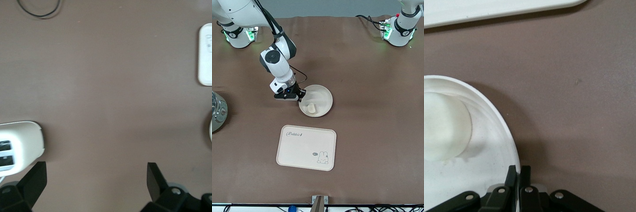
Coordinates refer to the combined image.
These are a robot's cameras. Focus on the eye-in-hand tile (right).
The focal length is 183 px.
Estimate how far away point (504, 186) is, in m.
0.12
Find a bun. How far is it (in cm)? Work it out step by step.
Location: (439, 125)
Opposite edges: (434, 92), (449, 159)
Span in pixels = √((449 − 434)² + (159 − 92)²) = 69 px
Physical span ≈ 6.2 cm
Distance = focal length × physical span / span in pixels = 183 × 6.2 / 69 = 16.4 cm
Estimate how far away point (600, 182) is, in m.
0.16
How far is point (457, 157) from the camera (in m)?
0.19
